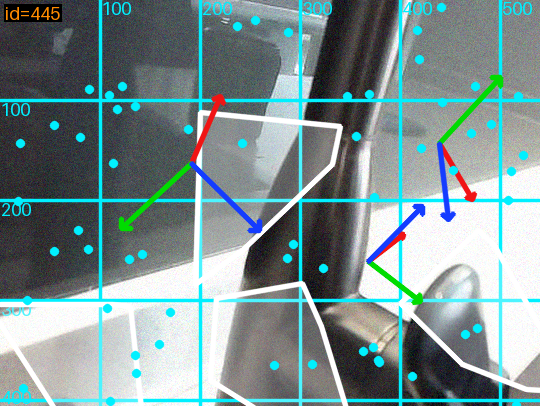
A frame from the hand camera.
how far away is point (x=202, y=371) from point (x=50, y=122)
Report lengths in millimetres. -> 138 mm
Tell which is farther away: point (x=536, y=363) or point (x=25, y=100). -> Point (x=536, y=363)
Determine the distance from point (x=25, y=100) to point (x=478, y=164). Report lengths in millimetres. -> 433 mm
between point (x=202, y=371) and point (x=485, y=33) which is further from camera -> Point (x=485, y=33)
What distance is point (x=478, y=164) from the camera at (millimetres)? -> 518 mm
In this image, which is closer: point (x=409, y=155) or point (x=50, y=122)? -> Point (x=50, y=122)
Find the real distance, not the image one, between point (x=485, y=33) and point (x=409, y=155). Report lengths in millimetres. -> 118 mm
